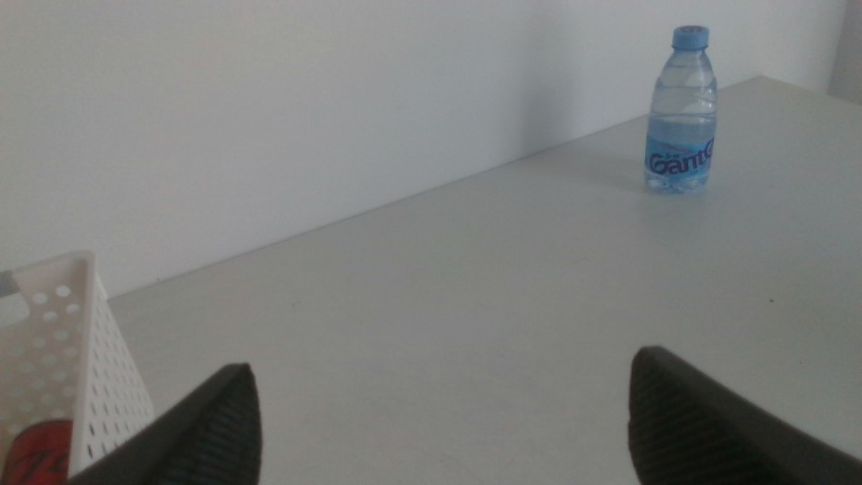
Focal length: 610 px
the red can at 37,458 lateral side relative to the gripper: left
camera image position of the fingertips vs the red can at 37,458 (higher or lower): higher
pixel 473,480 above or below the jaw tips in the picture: below
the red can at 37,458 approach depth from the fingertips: 20.4 cm
